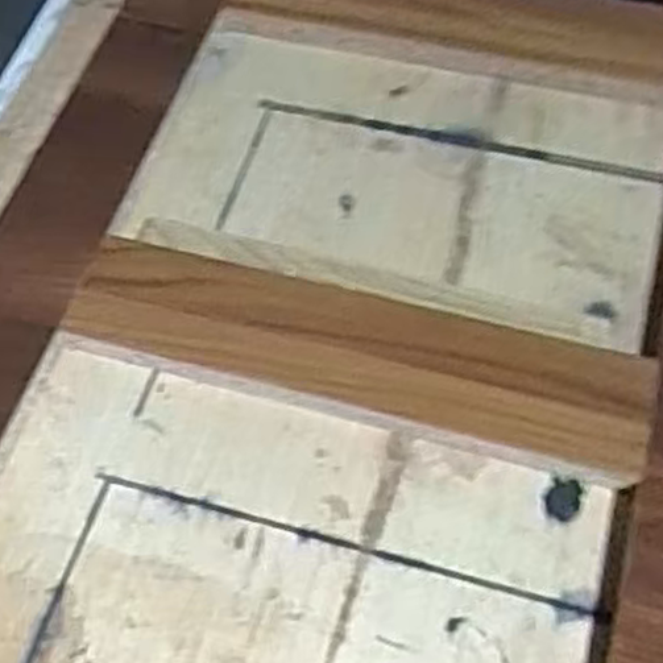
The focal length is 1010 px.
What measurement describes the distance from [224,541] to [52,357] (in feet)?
0.408

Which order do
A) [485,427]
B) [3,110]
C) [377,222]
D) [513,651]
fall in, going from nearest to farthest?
[513,651] < [485,427] < [377,222] < [3,110]

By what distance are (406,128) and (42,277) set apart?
0.707 ft

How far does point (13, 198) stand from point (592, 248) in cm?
30.1

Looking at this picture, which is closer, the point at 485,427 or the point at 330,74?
the point at 485,427

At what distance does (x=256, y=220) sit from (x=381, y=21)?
0.507ft

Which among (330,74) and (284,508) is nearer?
(284,508)

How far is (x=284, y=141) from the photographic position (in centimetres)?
55.8

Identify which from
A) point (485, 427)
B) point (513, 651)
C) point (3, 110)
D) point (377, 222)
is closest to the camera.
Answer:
point (513, 651)

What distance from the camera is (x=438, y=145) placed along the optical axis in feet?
1.824

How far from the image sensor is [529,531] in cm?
43.4

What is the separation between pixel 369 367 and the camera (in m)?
0.464

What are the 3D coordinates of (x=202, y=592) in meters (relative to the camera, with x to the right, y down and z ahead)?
(-0.054, 0.110, 0.422)

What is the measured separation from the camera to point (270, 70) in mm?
582

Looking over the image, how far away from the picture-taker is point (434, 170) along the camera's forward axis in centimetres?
54.3

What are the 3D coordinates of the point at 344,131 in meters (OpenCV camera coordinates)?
(0.007, -0.112, 0.564)

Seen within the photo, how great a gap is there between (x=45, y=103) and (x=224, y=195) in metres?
0.121

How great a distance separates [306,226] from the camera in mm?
526

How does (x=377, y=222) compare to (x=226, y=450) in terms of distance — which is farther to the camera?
(x=377, y=222)

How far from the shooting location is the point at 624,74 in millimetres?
564

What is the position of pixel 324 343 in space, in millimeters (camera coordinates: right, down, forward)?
(-3, 6, 470)

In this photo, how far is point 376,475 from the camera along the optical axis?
448 mm

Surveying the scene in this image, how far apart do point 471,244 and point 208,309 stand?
0.451 feet
